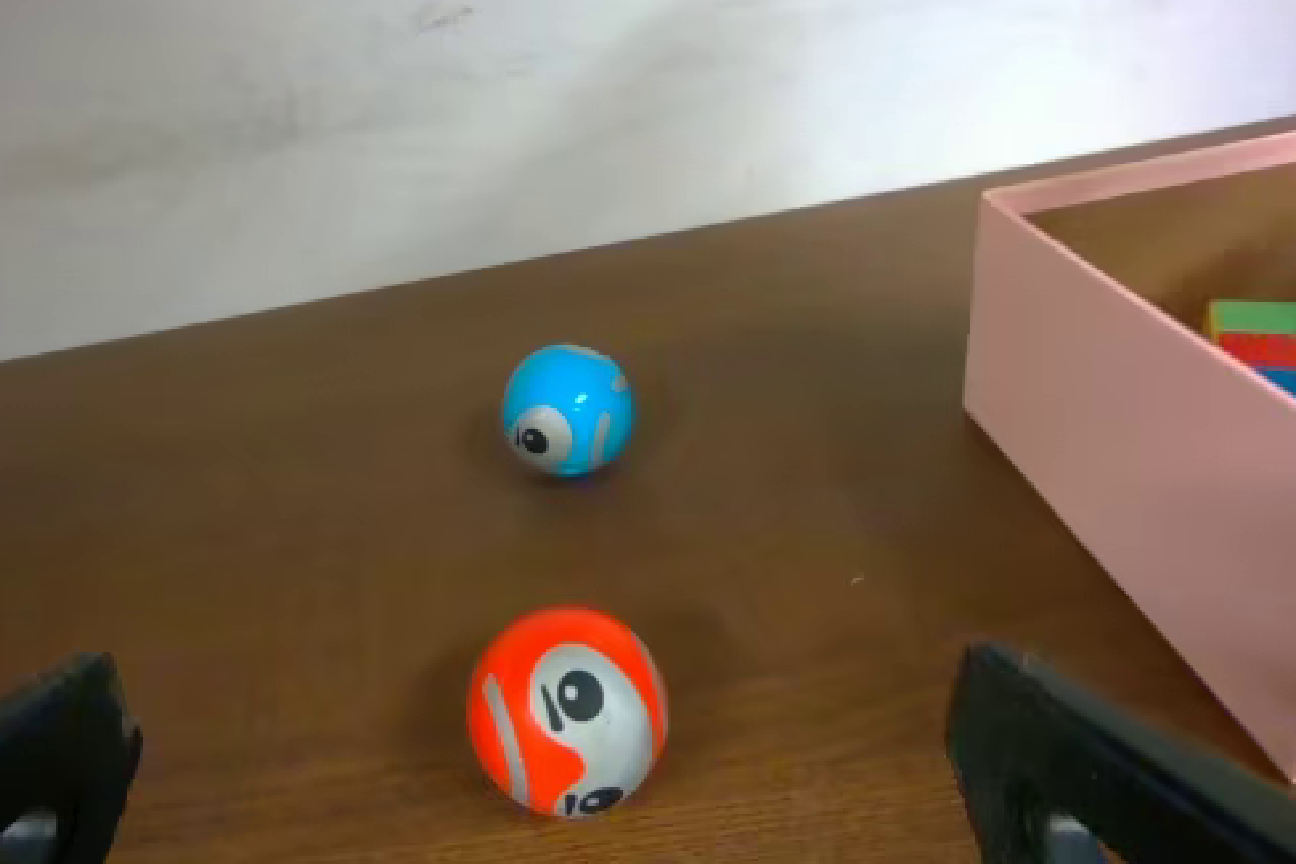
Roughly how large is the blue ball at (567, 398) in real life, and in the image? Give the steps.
Physical span ≈ 5.7 cm
Edges: (567, 345), (567, 475)
Span in the image = 475 − 345 = 130 px
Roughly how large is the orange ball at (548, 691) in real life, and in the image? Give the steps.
Physical span ≈ 5.5 cm
Edges: (496, 640), (641, 784)
Span in the image = √((641 − 496)² + (784 − 640)²) = 204 px
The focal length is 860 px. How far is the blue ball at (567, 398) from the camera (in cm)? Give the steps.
Distance from the camera = focal length × physical span / span in the image = 860 × 5.7 / 130 = 37.7 cm
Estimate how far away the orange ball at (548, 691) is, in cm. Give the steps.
Distance from the camera = focal length × physical span / span in the image = 860 × 5.5 / 204 = 23.2 cm
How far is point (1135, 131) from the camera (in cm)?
59.6
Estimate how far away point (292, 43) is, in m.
0.55
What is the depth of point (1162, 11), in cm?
55.7
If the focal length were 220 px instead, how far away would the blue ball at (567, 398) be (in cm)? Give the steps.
Distance from the camera = focal length × physical span / span in the image = 220 × 5.7 / 130 = 9.6 cm
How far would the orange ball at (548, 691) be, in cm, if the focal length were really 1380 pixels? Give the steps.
Distance from the camera = focal length × physical span / span in the image = 1380 × 5.5 / 204 = 37.2 cm
